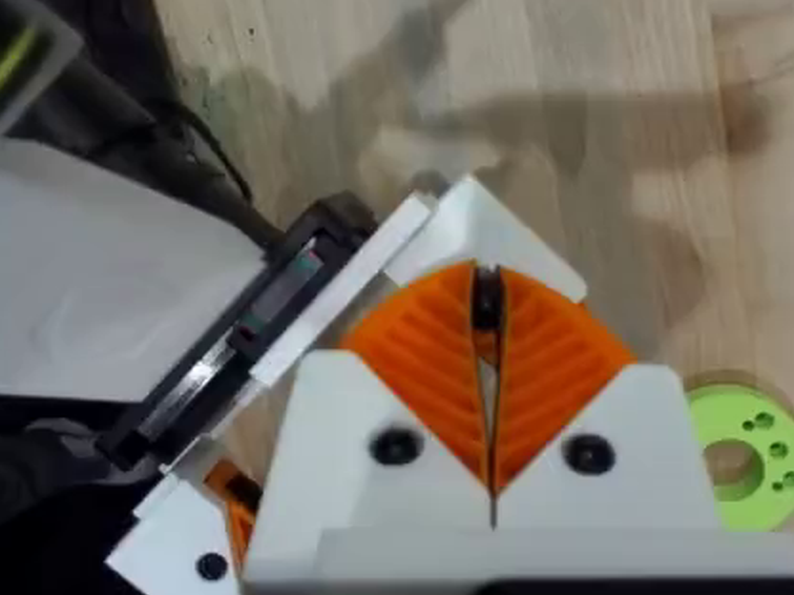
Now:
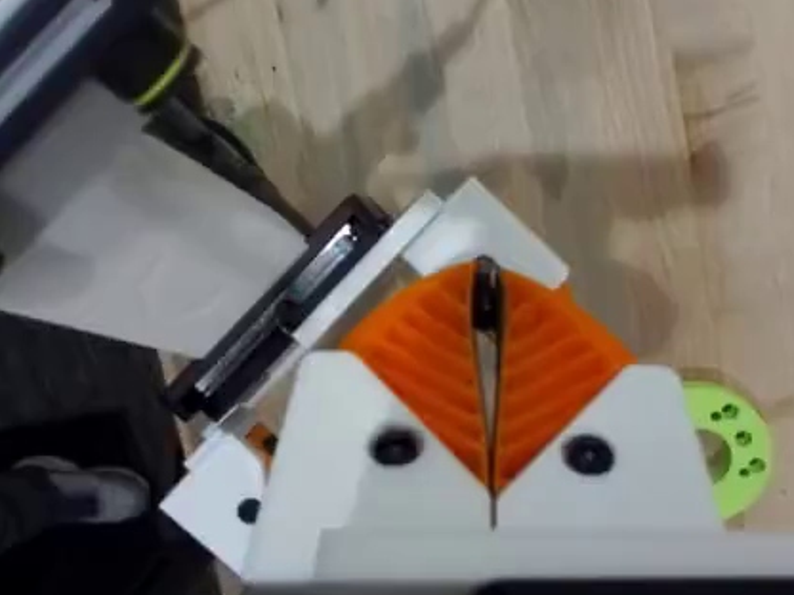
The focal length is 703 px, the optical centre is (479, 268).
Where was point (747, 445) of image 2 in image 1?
[782, 457]
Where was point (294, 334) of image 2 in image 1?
[253, 370]
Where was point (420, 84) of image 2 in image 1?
[418, 47]
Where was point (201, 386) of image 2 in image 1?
[143, 430]
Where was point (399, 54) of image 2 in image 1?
[394, 13]
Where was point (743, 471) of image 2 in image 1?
[776, 486]
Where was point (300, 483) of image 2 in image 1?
on the gripper
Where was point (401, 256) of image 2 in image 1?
[384, 271]
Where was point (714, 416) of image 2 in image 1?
[746, 426]
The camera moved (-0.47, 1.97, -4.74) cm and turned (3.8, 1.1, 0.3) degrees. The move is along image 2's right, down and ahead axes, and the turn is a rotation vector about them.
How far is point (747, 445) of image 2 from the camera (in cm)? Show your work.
In image 1: (782, 457)
Lens distortion: small
With the camera's turn undone = (782, 457) rotated by (-3.8, -1.1, -0.3) degrees = (773, 505)
Parallax in y = 505 − 445 = 60 px
Pixels from centre = 505 − 268 = 237 px
Depth = (focal length × move down − pixels from centre × move ahead) / parallax = (703 × 1.97 − 237 × (-4.74)) / 60 = (1384.91 − (-1123.38)) / 60 = 2508.29 / 60 = 41.8 cm
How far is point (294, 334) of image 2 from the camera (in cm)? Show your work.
In image 1: (253, 370)
Lens distortion: small
With the camera's turn undone = (253, 370) rotated by (-3.8, -1.1, -0.3) degrees = (236, 420)
Parallax in y = 420 − 334 = 86 px
Pixels from centre = 420 − 268 = 152 px
Depth = (focal length × move down − pixels from centre × move ahead) / parallax = (703 × 1.97 − 152 × (-4.74)) / 86 = (1384.91 − (-720.48)) / 86 = 2105.39 / 86 = 24.5 cm
